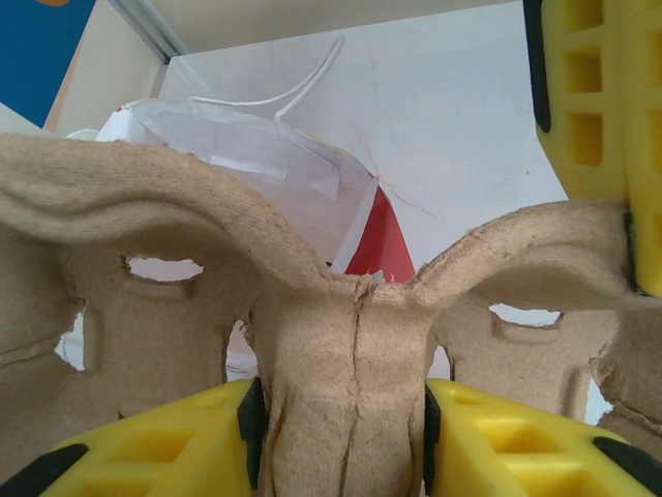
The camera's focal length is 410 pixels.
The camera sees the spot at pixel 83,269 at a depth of 10.6 cm.
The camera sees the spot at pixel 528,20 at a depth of 8.7 cm.
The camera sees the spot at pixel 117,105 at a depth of 66.7 cm.
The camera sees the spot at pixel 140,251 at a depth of 9.1 cm.
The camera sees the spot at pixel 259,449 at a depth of 9.0 cm.
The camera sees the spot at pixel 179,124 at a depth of 29.1 cm.
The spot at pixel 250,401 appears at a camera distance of 8.3 cm.
